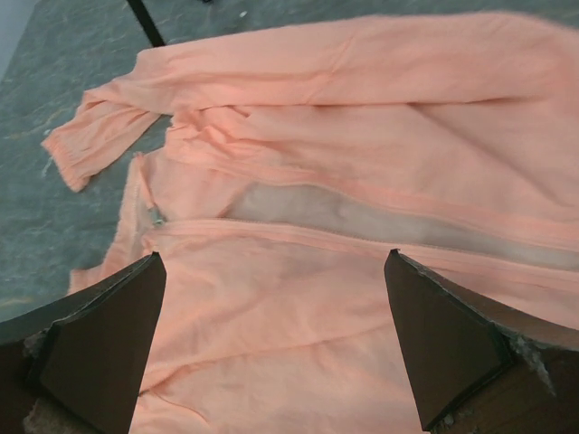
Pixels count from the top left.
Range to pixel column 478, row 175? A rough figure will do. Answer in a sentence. The estimated depth of pixel column 478, row 175 from the camera is 28 cm.
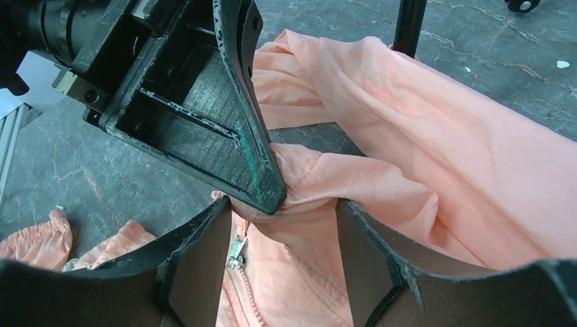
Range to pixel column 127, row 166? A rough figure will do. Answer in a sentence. The estimated depth of pixel column 127, row 166 from the camera is 35 cm.
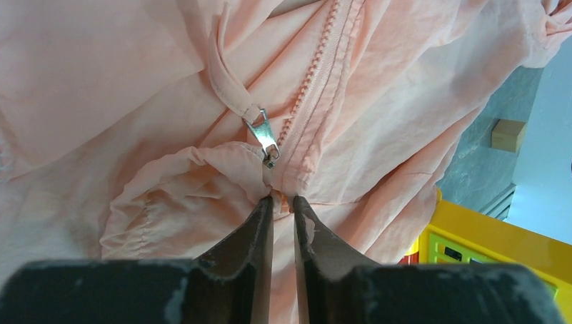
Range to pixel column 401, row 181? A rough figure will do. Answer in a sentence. The estimated depth of pixel column 401, row 181 from the camera is 22 cm.
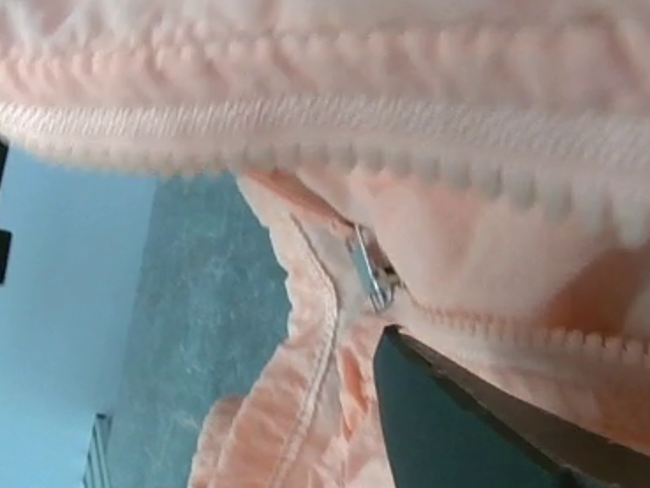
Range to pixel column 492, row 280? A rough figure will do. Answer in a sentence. The estimated depth of pixel column 492, row 280 from the camera is 17 cm.
